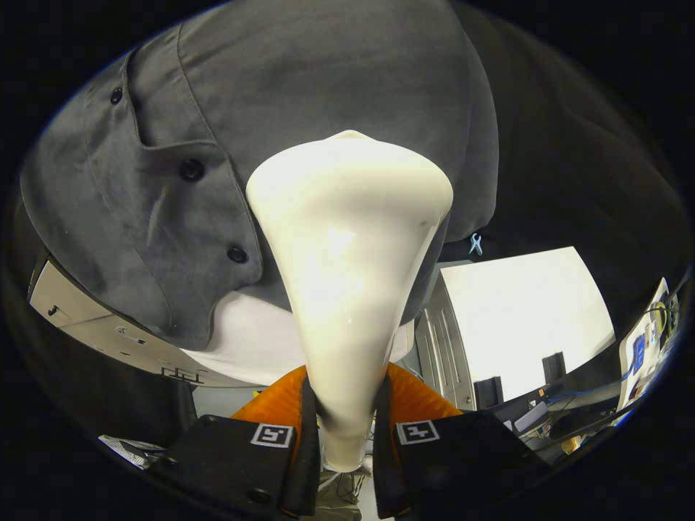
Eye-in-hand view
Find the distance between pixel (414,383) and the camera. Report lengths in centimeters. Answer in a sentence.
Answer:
It's 10.0cm away.
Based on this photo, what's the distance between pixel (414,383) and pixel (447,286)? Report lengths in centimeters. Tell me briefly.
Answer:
Around 55.0cm, point to point.
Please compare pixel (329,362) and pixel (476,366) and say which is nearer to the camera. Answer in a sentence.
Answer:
It's pixel (329,362).
